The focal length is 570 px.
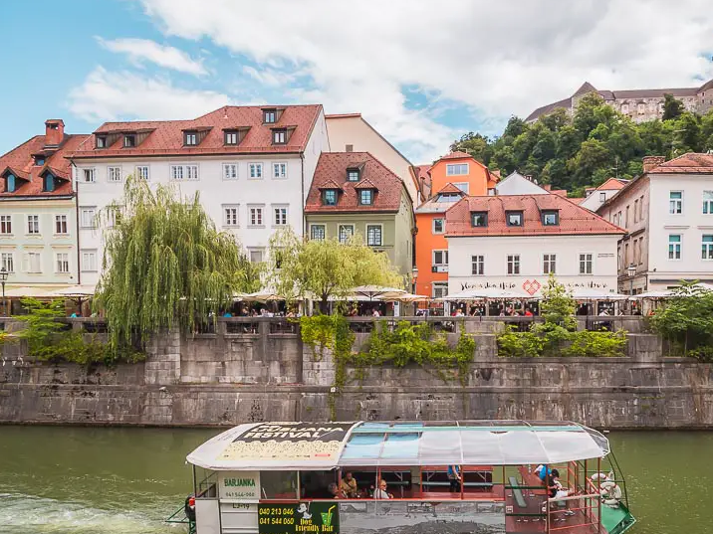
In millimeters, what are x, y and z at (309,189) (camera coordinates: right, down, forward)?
(-2941, -4906, 36578)

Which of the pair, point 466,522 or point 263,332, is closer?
point 466,522

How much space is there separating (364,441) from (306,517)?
2194 mm

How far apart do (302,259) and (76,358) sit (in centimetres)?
1076

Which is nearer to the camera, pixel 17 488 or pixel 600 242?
pixel 17 488

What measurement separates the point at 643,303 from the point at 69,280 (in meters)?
35.2

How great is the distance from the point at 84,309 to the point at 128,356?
31.3 ft

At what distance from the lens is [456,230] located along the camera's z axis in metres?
33.8

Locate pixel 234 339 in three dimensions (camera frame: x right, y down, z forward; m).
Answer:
(-5.28, 3.19, 25.21)

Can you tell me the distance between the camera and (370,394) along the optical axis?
78.8 ft

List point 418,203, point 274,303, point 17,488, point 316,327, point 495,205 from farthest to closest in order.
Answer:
point 418,203
point 495,205
point 274,303
point 316,327
point 17,488

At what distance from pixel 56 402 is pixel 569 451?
2246cm

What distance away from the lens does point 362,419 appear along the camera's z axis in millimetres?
23800

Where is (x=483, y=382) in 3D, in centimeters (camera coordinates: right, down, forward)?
(541, 491, 2371)

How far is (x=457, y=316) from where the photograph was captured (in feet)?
79.7

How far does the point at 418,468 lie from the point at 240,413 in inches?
517

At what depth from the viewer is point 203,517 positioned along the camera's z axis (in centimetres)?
1344

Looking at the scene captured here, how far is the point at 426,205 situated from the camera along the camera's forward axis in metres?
41.5

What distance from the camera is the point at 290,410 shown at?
24211 millimetres

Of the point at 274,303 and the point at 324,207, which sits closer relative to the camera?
the point at 274,303

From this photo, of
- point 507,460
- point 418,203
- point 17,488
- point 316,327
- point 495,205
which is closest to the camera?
point 507,460

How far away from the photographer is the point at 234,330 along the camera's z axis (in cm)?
2581

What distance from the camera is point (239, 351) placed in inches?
992
